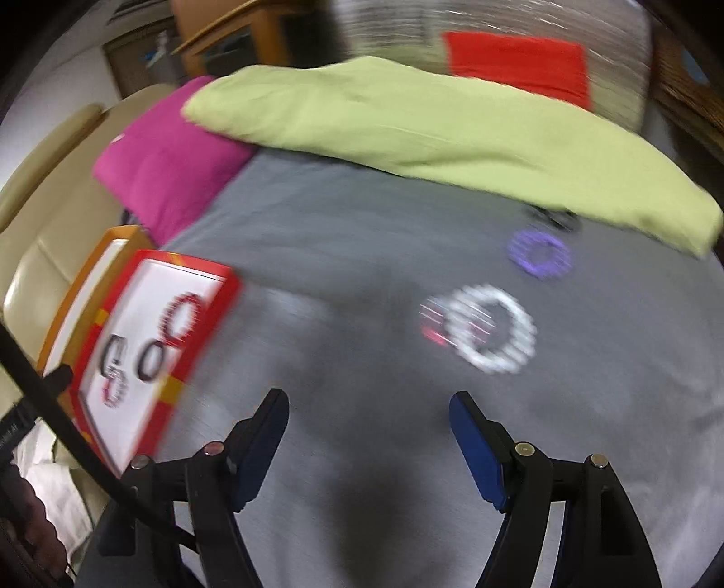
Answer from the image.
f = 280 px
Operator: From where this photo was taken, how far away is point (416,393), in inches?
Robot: 7.0 in.
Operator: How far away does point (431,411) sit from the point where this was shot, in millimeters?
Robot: 170 mm.
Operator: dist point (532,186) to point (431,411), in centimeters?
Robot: 28.2 cm.
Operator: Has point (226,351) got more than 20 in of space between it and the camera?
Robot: No.
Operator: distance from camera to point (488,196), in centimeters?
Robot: 28.3 cm.
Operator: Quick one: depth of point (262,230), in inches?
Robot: 12.2 in.
